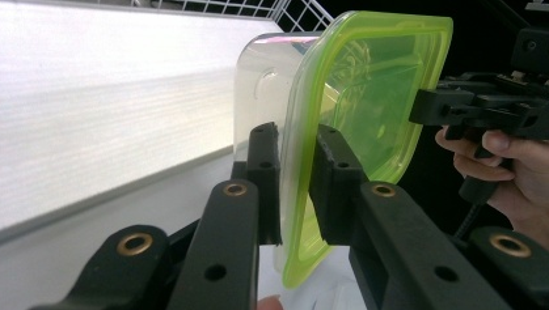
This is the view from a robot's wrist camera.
**How far does the camera sit from the spot at pixel (x=340, y=267), in centimeters? No need to be exact.**
about 45 cm

**How far does the camera sit from the spot at pixel (x=368, y=101), in centimeters? No need to be exact.**
about 18 cm

**How far does the camera sit from the spot at pixel (x=371, y=183), in centimeters? No need to be exact.**
about 8 cm

